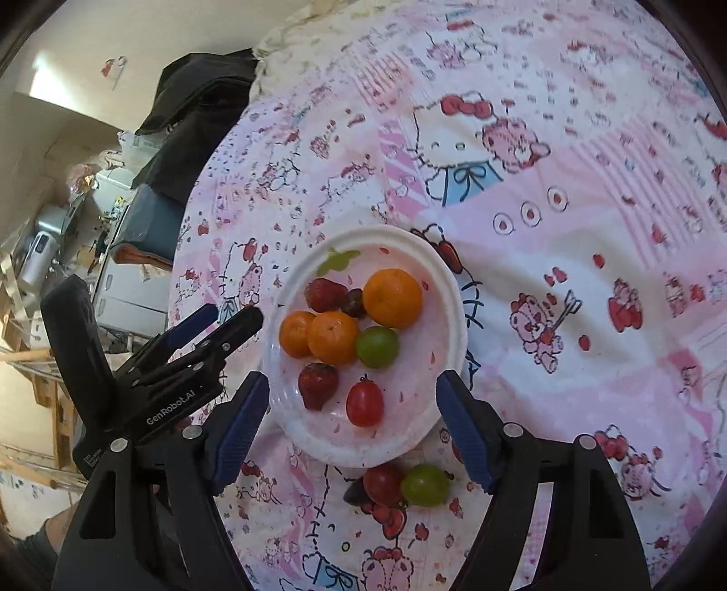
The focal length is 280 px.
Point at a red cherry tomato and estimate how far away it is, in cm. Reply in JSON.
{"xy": [364, 403], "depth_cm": 19.6}
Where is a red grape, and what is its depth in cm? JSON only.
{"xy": [384, 483], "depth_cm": 16.3}
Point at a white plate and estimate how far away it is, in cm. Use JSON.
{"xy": [454, 318], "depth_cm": 17.1}
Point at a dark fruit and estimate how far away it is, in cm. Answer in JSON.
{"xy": [357, 493], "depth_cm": 17.8}
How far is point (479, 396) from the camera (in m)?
0.156
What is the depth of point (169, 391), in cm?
11.5
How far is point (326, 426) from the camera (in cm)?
22.6
